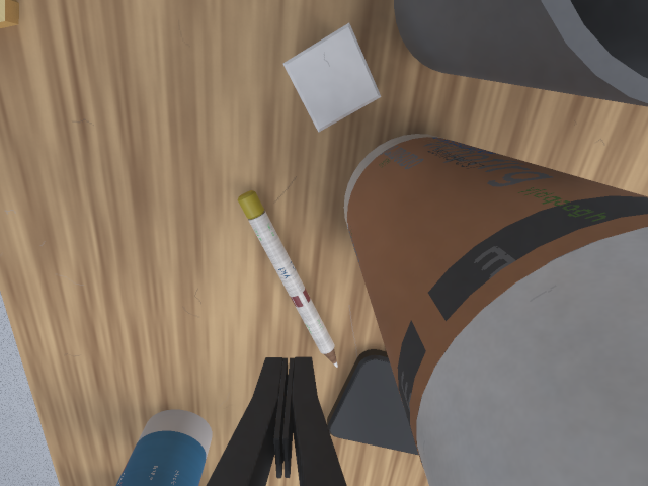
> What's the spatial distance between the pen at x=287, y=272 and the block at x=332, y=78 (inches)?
About 3.6in
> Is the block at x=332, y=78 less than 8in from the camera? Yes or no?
Yes
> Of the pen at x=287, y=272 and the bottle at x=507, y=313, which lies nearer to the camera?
The bottle
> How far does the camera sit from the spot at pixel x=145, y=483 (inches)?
About 6.8in
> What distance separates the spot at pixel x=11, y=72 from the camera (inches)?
About 5.5in
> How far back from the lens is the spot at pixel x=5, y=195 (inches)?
About 6.2in
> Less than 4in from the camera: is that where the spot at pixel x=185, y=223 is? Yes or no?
No
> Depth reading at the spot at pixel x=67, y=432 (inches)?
About 8.6in
